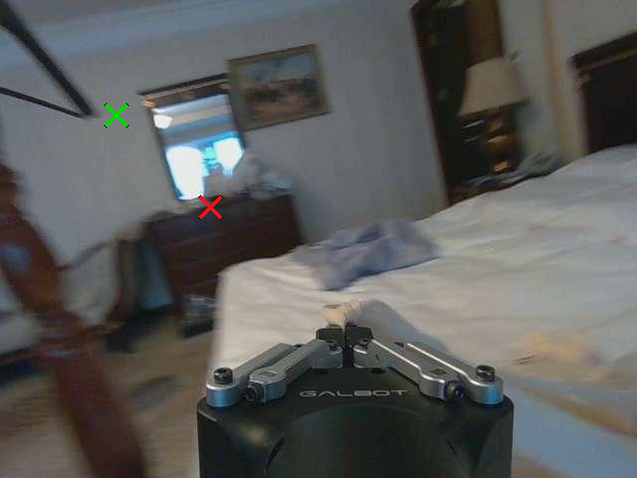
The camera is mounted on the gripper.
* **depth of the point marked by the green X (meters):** 3.24
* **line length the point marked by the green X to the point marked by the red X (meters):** 1.17
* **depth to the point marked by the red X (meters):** 3.05
